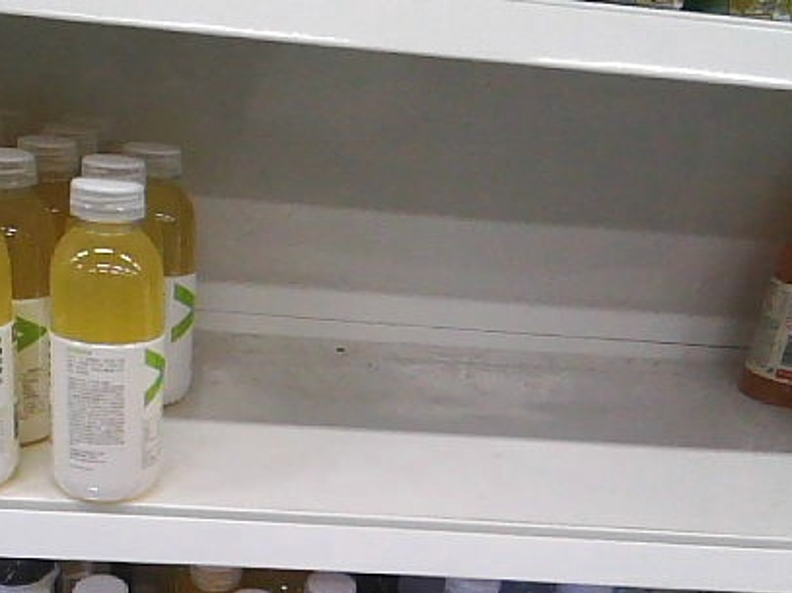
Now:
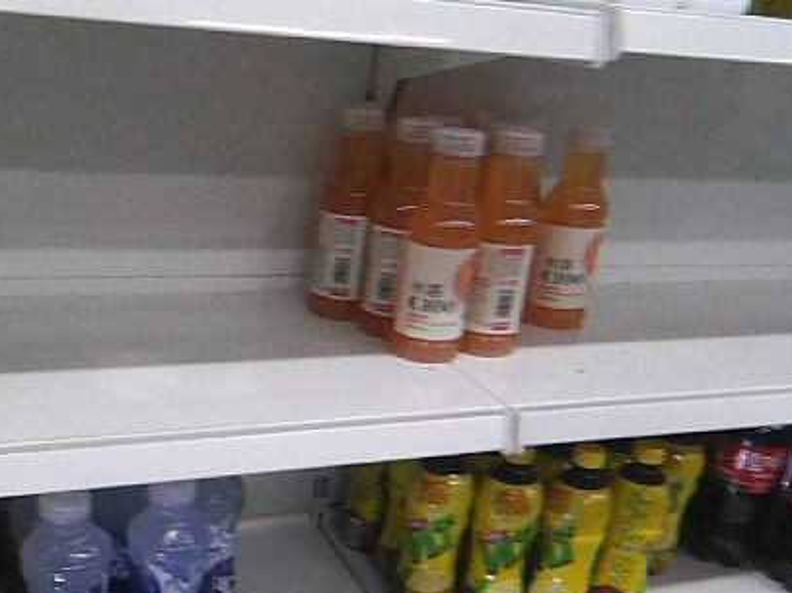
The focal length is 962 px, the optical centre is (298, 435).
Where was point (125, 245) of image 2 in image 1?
[539, 302]
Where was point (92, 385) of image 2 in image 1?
[520, 456]
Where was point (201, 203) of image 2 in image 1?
[630, 262]
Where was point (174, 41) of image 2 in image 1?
[634, 89]
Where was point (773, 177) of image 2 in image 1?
out of view
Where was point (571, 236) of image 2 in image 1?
out of view
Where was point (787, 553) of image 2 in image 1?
out of view
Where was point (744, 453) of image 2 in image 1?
out of view
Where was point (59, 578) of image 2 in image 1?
out of view
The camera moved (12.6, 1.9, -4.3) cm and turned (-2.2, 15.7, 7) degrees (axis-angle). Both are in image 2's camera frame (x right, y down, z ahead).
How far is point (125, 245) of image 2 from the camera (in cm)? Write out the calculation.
Same point in image 1: (539, 302)
Lens distortion: small
With the camera's turn undone = (539, 302) rotated by (2.2, -15.7, -7) degrees = (252, 256)
Disparity in x = 252 - 125 = 127 px
Pixels from centre = 252 - 298 = -46 px
Depth = (focal length * move right - pixels from centre * move ahead) / disparity = (962 * 12.6 - (-46) * (-4.3)) / 127 = (12121.2 - 197.8) / 127 = 11923.4 / 127 = 93.9 cm
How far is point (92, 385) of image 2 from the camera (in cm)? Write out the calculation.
Same point in image 1: (520, 456)
Lens distortion: small
With the camera's turn undone = (520, 456) rotated by (2.2, -15.7, -7) degrees = (252, 408)
Disparity in x = 252 - 92 = 160 px
Pixels from centre = 252 - 298 = -46 px
Depth = (focal length * move right - pixels from centre * move ahead) / disparity = (962 * 12.6 - (-46) * (-4.3)) / 160 = (12121.2 - 197.8) / 160 = 11923.4 / 160 = 74.5 cm
